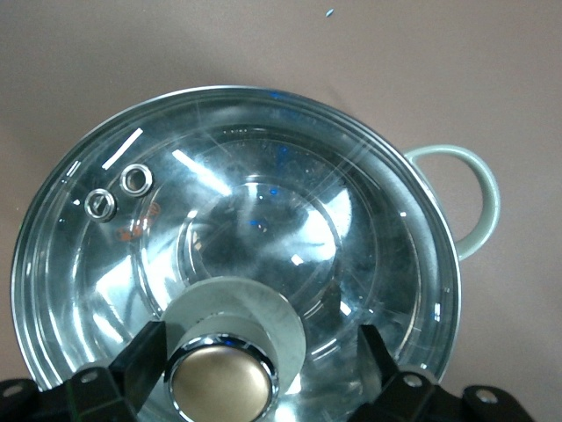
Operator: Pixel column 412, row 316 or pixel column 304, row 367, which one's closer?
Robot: pixel column 412, row 316
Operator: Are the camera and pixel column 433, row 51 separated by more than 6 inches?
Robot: yes
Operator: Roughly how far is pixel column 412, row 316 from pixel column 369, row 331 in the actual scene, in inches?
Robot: 2.4 inches
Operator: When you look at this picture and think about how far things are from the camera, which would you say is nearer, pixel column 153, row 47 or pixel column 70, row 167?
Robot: pixel column 70, row 167
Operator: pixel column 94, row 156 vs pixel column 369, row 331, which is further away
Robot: pixel column 94, row 156
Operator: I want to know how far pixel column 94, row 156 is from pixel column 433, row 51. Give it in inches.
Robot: 10.6 inches
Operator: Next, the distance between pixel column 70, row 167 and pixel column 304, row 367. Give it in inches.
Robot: 7.0 inches
